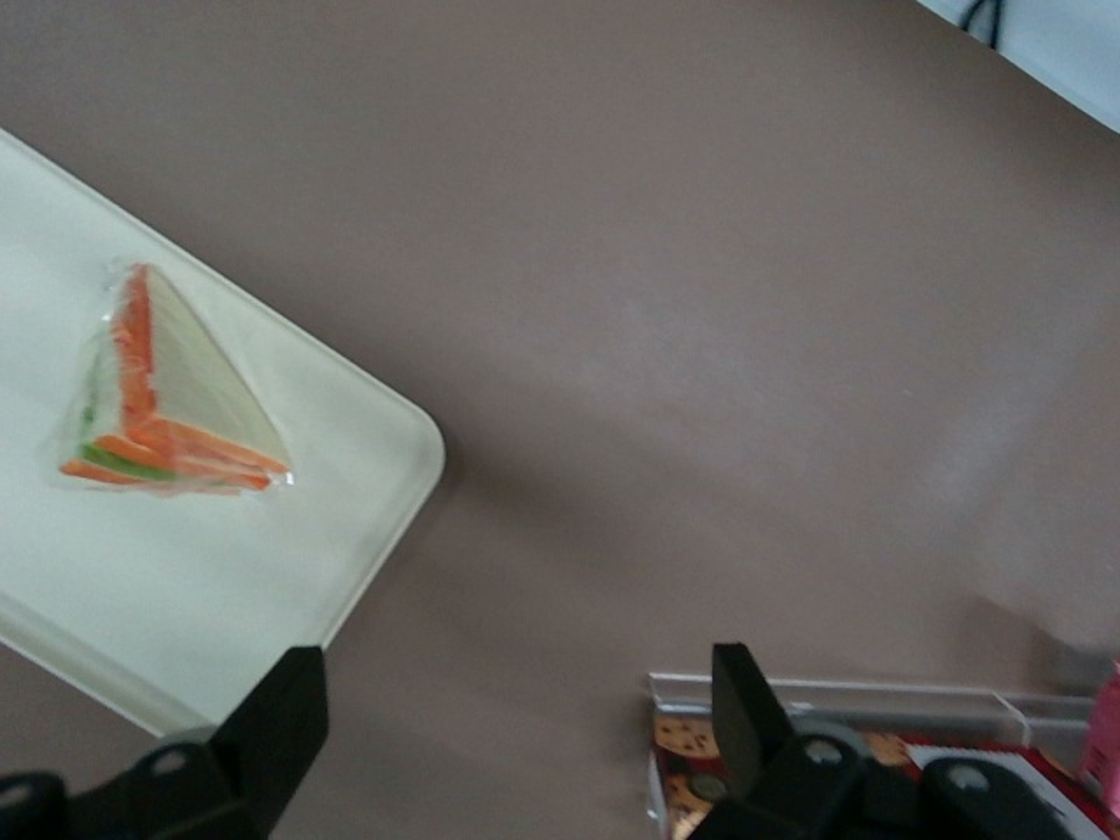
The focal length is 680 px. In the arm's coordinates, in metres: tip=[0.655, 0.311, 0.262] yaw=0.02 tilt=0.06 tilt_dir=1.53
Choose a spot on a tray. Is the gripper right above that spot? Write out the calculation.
Tray: at (161, 604)
Spot straight below the gripper: (553, 477)
Error right in the picture ≈ -0.252 m
Error up in the picture ≈ -0.077 m
Picture right, in the arm's axes = (cos(yaw), sin(yaw)) = (cos(0.02), sin(0.02)) = (1.000, 0.020)
Picture up, in the arm's axes = (-sin(yaw), cos(yaw)) = (-0.020, 1.000)
Move = error right * picture right + error up * picture up = -0.252 * (1.000, 0.020) + (-0.077) * (-0.020, 1.000) = (-0.250, -0.082) m
Target = tip + move = (0.655, 0.311) + (-0.250, -0.082) = (0.405, 0.229) m
Length of the move = sqrt((-0.250)^2 + (-0.082)^2) = 0.263 m
Lined up (within 0.02 m)? 0.263 >= 0.02, so no
